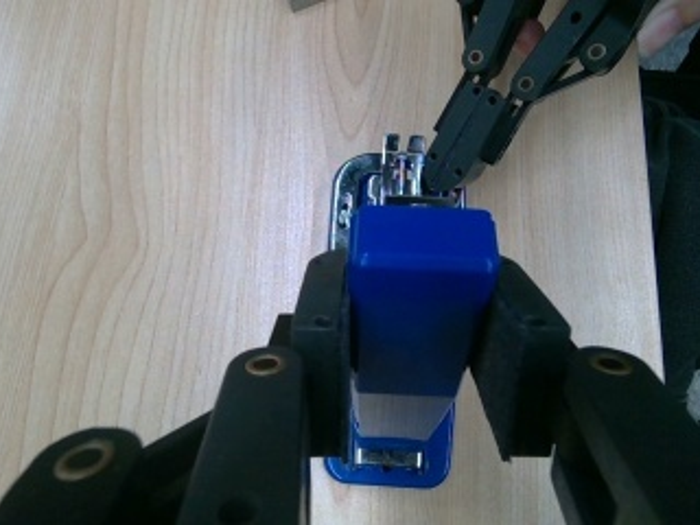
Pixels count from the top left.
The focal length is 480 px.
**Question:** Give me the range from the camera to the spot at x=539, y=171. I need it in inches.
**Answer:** 8.3

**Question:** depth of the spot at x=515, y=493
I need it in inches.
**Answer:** 7.2

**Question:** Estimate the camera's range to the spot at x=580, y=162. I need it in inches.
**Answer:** 8.3

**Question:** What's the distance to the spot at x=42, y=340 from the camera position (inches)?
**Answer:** 8.1

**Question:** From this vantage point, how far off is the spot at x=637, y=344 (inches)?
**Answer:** 7.6

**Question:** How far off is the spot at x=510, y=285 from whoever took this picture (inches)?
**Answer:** 3.1

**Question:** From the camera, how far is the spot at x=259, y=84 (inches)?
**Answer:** 9.0

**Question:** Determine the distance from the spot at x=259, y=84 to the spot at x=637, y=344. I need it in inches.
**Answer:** 8.0

